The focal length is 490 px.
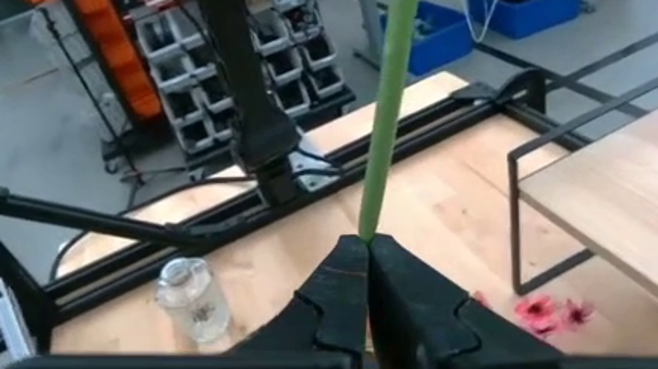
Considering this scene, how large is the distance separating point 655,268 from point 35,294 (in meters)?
0.67

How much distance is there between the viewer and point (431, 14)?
2.88 m

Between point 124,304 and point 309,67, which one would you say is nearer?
point 124,304

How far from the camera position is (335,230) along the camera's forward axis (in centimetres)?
65.5

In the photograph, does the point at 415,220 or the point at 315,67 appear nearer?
the point at 415,220

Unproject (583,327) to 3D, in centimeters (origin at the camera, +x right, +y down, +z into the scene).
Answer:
(23.9, 13.4, 46.9)

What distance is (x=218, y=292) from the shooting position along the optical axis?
1.850ft

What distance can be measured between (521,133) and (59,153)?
294.1 cm

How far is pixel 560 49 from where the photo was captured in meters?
2.49

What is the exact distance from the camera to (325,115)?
2438 millimetres

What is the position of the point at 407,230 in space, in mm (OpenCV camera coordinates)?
(98, 58, 622)

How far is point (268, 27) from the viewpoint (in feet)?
7.24

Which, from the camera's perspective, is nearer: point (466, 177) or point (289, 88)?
point (466, 177)

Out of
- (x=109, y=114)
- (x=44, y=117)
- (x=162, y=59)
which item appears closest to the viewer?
(x=162, y=59)

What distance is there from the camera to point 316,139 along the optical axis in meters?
0.82

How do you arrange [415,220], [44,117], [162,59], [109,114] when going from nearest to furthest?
[415,220], [162,59], [109,114], [44,117]

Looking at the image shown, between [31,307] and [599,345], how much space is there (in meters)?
0.65

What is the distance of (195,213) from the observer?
2.400 ft

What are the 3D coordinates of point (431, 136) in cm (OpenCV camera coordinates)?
(15.5, -7.2, 74.3)

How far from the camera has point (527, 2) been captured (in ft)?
8.54

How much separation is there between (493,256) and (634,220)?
0.666 feet

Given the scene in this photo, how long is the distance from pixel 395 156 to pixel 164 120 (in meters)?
2.15
